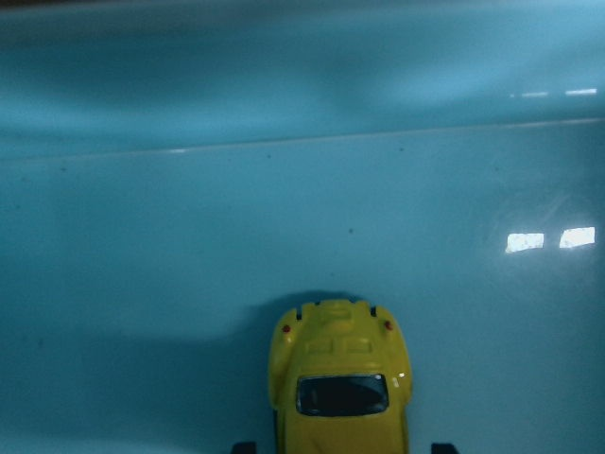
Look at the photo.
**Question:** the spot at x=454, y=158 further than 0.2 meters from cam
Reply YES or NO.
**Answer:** NO.

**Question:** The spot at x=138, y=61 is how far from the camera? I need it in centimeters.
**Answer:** 13.0 centimeters.

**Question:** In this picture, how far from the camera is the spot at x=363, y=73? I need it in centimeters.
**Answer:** The spot at x=363, y=73 sits about 13.6 centimeters away.

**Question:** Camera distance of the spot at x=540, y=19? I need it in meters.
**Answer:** Somewhere near 0.125 meters.

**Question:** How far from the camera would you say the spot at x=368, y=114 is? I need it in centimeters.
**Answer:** Roughly 14.9 centimeters from the viewpoint.

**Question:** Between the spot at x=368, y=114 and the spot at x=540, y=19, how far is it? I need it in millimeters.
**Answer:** approx 56 millimeters

